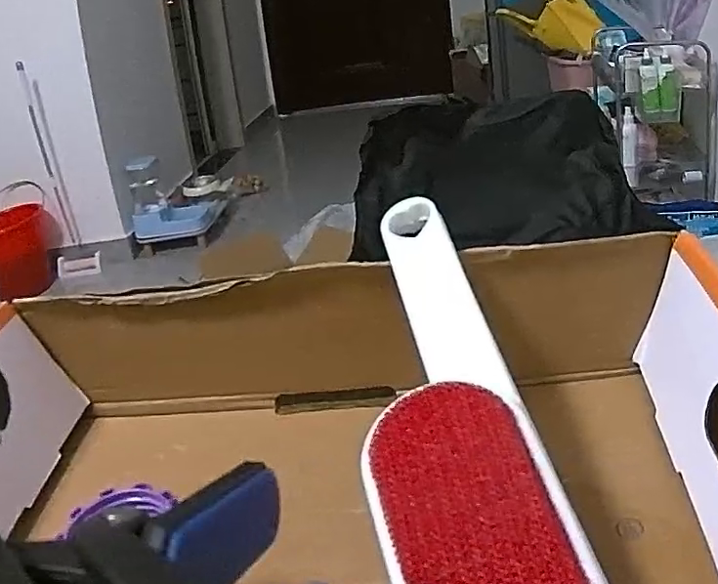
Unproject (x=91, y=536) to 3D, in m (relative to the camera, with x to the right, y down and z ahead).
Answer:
(-0.036, 0.031, 0.087)

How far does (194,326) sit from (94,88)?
8.122ft

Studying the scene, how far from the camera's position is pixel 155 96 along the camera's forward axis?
305.3cm

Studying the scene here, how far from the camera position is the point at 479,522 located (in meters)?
0.19

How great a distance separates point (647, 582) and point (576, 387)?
11.7 centimetres

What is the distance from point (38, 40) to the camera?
2392 millimetres

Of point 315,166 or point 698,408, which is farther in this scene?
point 315,166

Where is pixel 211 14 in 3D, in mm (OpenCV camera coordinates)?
(-845, -1469, 3671)

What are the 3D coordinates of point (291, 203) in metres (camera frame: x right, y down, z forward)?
(-0.285, -0.362, 3.003)

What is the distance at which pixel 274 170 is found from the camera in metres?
3.50

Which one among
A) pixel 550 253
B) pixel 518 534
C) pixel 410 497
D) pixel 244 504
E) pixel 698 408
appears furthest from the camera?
pixel 550 253

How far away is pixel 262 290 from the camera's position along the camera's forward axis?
324mm

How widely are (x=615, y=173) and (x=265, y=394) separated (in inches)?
42.91

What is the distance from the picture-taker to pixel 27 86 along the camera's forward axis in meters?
2.46

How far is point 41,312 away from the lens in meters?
0.34

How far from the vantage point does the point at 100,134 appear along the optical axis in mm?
2544

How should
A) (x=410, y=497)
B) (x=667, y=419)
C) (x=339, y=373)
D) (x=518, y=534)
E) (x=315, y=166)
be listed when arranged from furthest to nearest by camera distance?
(x=315, y=166)
(x=339, y=373)
(x=667, y=419)
(x=410, y=497)
(x=518, y=534)

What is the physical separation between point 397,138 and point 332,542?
1.16m

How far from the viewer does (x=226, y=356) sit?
1.119 ft

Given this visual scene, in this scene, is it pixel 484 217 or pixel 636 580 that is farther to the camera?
pixel 484 217

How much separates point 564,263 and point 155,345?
19.5 cm

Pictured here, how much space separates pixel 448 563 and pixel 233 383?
0.604 ft

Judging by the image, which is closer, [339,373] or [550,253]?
[550,253]
